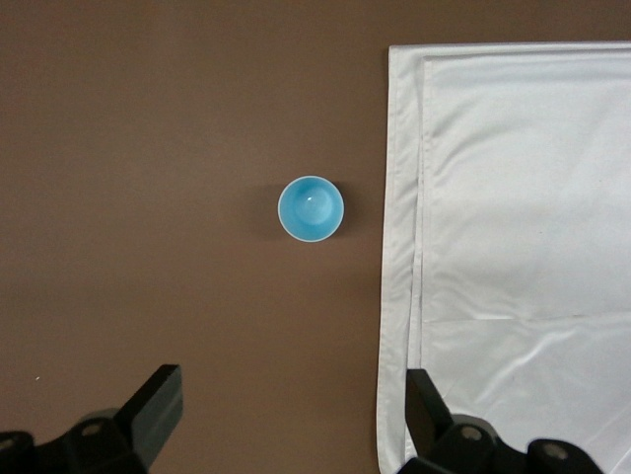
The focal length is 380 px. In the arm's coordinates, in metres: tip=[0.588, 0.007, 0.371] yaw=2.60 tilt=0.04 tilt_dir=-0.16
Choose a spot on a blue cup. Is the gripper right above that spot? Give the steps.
Blue cup: pixel (310, 202)
Where the gripper would land: (321, 258)
Gap right in the image ≈ -0.014 m
Gap up in the image ≈ 0.077 m
Image right, in the arm's axes = (cos(yaw), sin(yaw)) = (cos(2.60), sin(2.60)) = (-0.857, 0.516)
Image up, in the arm's axes = (-sin(yaw), cos(yaw)) = (-0.516, -0.857)
Move = gap right * image right + gap up * image up = -0.014 * (-0.857, 0.516) + 0.077 * (-0.516, -0.857) = (-0.028, -0.073) m
New position = tip + move = (0.588, 0.007) + (-0.028, -0.073) = (0.560, -0.066) m
Length of the move = sqrt((-0.028)^2 + (-0.073)^2) = 0.078 m
Lined up (within 0.02 m)? 0.078 >= 0.02, so no
